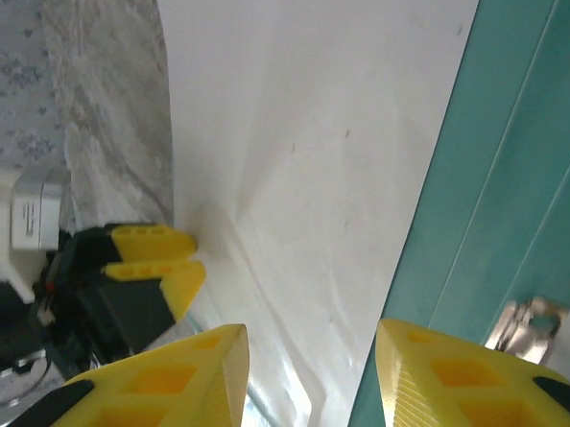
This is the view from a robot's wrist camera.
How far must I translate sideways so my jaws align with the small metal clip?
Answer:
7.3 centimeters to the right
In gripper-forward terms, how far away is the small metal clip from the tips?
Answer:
2.5 centimeters
